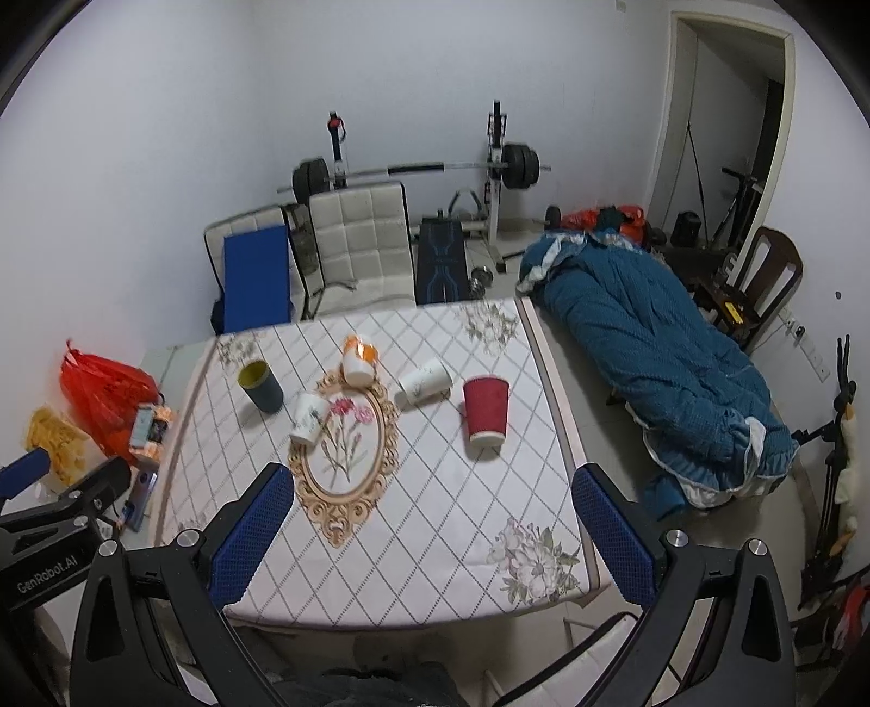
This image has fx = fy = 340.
### I'm curious how wide the red paper cup located at (x=484, y=394) is.
~0.076 m

### I'm curious how wide the orange-white cup located at (x=360, y=357) is.
~0.069 m

### What depth does the camera see the red paper cup located at (x=484, y=394) at?
~0.595 m

### Need to know how long the orange-white cup located at (x=360, y=357) is before moving on.
~0.099 m

### how big is the red paper cup located at (x=484, y=394) lengthwise
~0.125 m

### Which is farther away in this picture, the orange-white cup located at (x=360, y=357) or the diamond-pattern cloth located at (x=415, y=563)?
The orange-white cup

